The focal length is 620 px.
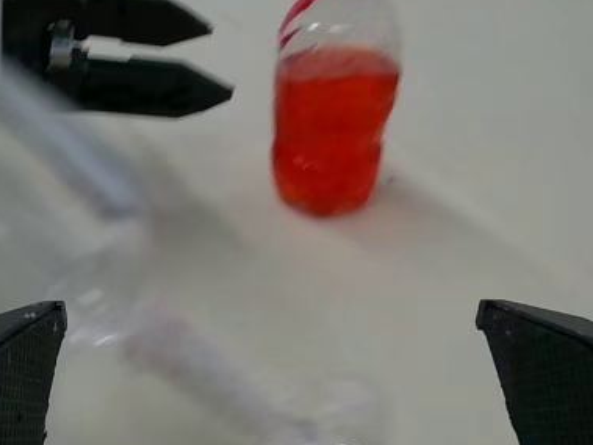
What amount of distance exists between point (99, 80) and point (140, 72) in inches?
0.74

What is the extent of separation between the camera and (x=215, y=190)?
37.5cm

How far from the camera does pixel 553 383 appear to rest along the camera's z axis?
87 millimetres

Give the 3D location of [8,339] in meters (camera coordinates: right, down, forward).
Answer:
(-0.037, 0.015, 0.075)

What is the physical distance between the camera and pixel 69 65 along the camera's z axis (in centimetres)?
26.6

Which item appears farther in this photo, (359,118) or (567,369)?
(359,118)

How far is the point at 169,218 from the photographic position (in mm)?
349

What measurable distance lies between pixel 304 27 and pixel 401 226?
4.74 inches

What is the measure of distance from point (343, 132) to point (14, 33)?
0.166 metres

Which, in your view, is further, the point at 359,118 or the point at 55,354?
the point at 359,118

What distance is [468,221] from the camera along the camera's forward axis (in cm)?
36.0

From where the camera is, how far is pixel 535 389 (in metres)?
0.091

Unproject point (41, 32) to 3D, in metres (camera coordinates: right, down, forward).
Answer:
(-0.113, -0.085, 0.267)

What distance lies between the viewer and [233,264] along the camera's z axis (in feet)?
1.056

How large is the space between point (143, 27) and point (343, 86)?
112 millimetres

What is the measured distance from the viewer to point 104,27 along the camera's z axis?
317 mm

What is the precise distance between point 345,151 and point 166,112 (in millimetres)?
98

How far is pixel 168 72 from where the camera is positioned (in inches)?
11.16

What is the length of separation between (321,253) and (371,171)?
56mm

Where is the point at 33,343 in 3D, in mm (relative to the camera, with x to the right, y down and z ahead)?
(-38, 17, 83)

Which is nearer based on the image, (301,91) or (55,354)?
(55,354)
